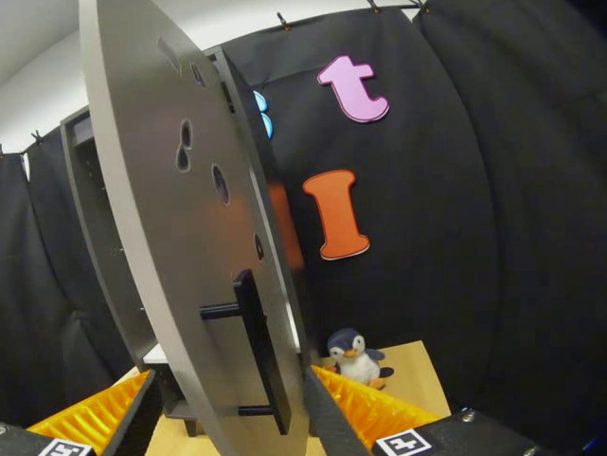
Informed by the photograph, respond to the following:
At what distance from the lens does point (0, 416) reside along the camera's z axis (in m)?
0.518

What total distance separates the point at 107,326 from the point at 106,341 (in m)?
0.089

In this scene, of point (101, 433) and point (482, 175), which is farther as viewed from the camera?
point (482, 175)

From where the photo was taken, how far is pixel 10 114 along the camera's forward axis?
132.6cm

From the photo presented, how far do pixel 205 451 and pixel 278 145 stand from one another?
102.6cm

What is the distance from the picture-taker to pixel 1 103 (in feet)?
4.403

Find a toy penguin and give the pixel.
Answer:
(357, 356)

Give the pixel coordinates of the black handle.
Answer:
(263, 352)

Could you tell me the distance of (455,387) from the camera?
3.192 ft

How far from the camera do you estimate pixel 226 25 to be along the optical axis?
1161mm

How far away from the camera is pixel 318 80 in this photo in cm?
94.9

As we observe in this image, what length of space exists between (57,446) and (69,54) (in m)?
2.258

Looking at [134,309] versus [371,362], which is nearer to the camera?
[134,309]

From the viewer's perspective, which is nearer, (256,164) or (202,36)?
(256,164)

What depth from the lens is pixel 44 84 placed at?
1.277 m

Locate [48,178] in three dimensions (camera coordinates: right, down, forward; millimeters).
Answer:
(-1162, -296, 1077)

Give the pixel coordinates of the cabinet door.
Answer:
[188,270]

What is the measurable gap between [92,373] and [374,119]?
1607 mm

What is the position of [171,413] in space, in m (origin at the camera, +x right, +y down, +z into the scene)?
(-0.279, 0.502, 0.554)

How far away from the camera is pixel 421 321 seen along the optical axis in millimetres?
977
